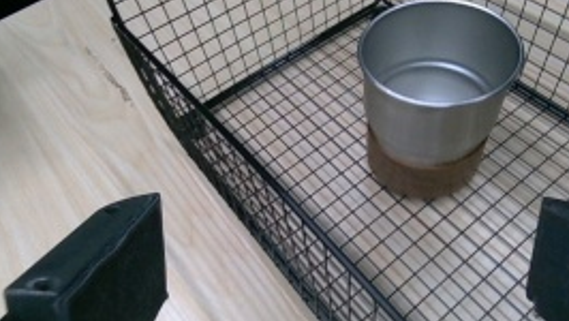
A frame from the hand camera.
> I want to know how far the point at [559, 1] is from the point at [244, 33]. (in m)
The point at [559, 1] and the point at [244, 33] are 0.256 meters apart.
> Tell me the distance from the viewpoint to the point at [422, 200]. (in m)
The camera sees the point at [422, 200] at a depth of 0.280 meters.
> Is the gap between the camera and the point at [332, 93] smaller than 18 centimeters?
No.
